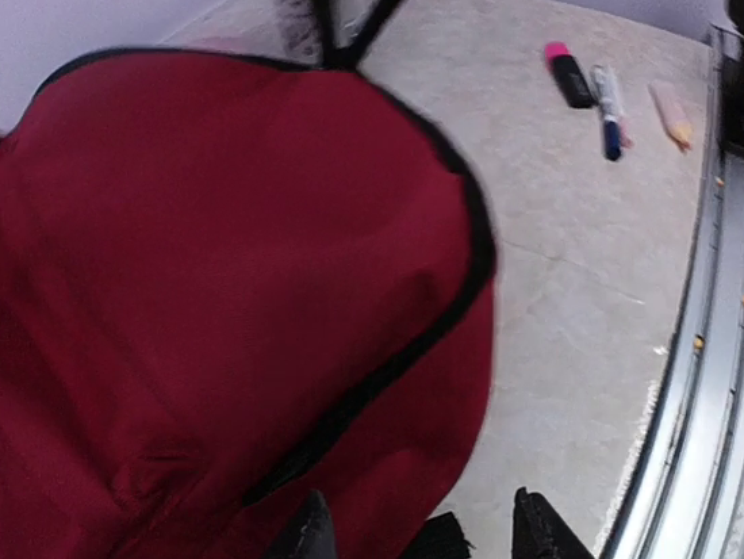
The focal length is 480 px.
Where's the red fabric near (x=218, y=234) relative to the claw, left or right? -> left
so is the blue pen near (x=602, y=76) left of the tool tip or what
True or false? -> False.
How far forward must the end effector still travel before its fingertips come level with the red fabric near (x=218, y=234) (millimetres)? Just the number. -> 90
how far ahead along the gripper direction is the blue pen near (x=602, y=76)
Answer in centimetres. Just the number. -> 39.1
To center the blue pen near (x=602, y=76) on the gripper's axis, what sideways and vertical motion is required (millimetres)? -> right: 180 and up: 83
